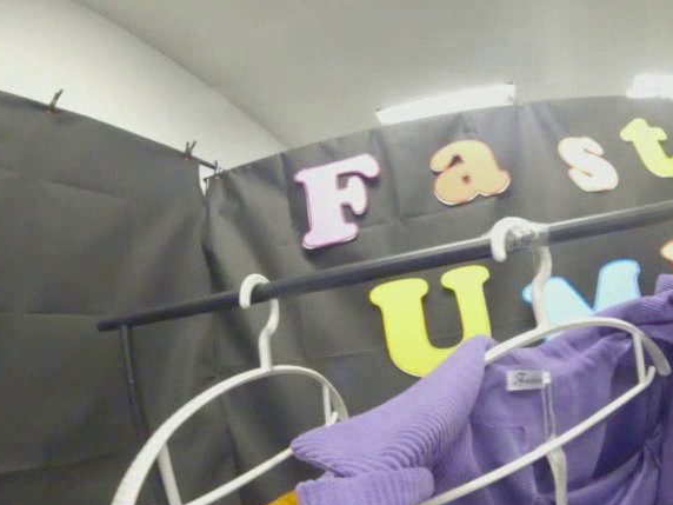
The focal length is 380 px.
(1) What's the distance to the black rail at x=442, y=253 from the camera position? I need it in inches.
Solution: 11.7 inches.
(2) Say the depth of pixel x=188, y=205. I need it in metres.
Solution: 1.267 metres.
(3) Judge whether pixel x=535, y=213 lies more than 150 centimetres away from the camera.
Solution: No.
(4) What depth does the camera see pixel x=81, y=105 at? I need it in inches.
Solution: 43.2 inches.
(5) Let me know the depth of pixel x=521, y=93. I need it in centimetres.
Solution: 250.5 centimetres.
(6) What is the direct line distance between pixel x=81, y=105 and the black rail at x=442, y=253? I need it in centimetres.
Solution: 147.6 centimetres.
